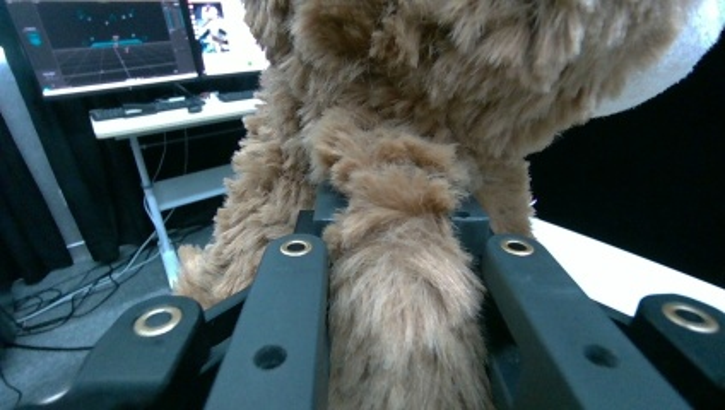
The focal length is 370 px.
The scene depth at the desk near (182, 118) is 142.5 cm.
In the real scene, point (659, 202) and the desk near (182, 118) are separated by 153.7 cm, point to point.
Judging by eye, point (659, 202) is 86.7 cm from the camera.
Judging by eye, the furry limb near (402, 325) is 7.2 cm from the camera.
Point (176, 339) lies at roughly 5.6 cm from the camera.
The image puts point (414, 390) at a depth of 7.0 cm.
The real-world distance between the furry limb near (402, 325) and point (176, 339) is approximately 3.9 cm.
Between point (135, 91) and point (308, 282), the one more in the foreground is point (308, 282).
